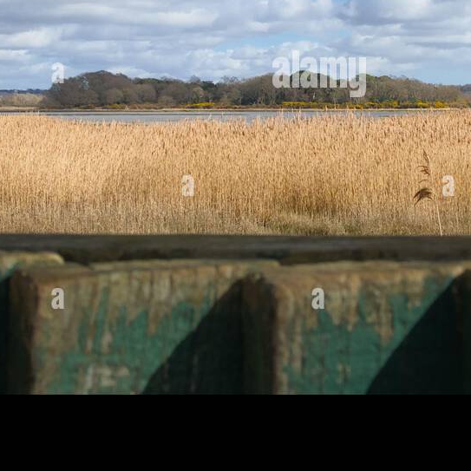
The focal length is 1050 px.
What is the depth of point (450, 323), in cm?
49.9
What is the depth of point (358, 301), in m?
0.487
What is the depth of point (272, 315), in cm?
47.3
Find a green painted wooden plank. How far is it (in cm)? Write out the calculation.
Pixel: (128, 328)
Opposite edges: (11, 334), (239, 321)
Span in pixels = √((239 - 11)² + (334 - 321)²) = 228 px
Physical span ≈ 10.5 cm
Distance from the camera = focal length × physical span / span in pixels = 1050 × 10.5 / 228 = 48.4 cm
